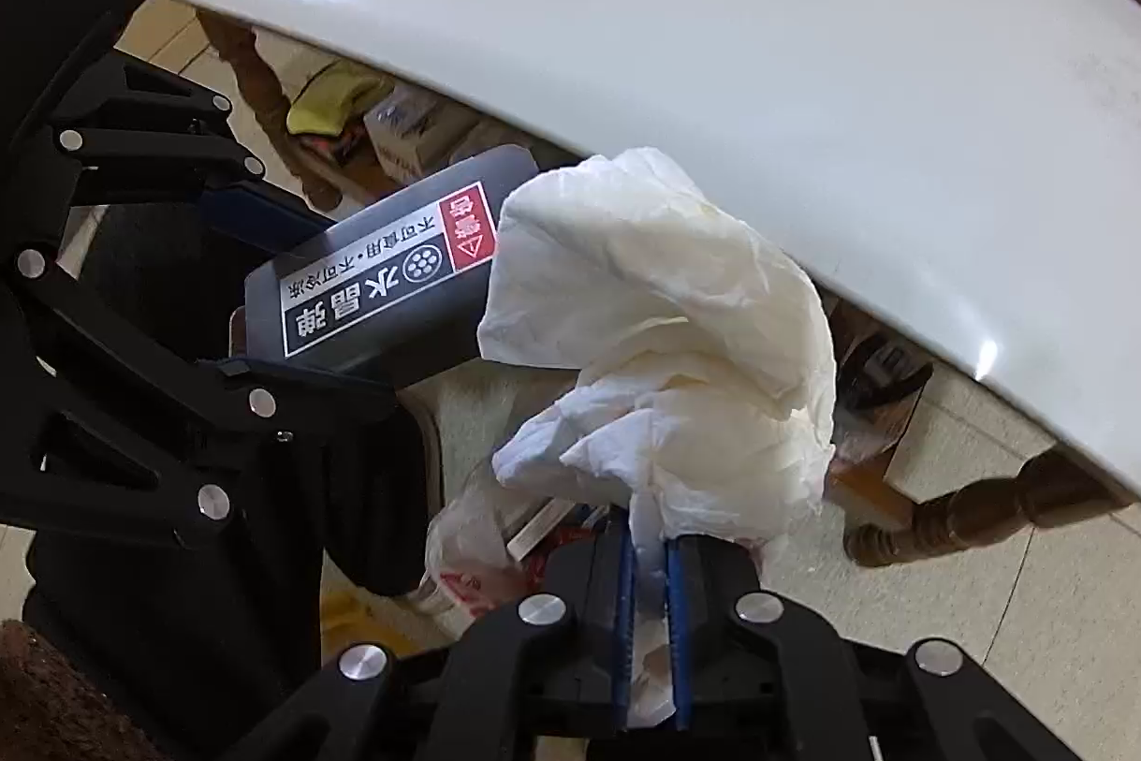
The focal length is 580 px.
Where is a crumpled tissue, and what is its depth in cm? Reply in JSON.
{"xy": [667, 338], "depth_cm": 10.1}
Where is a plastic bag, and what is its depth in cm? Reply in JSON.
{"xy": [472, 553], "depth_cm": 44.5}
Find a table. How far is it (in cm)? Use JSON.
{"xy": [743, 37], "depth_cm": 21.0}
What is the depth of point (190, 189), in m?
0.111
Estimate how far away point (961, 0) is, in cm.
24.4
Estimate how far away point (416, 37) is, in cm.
21.0
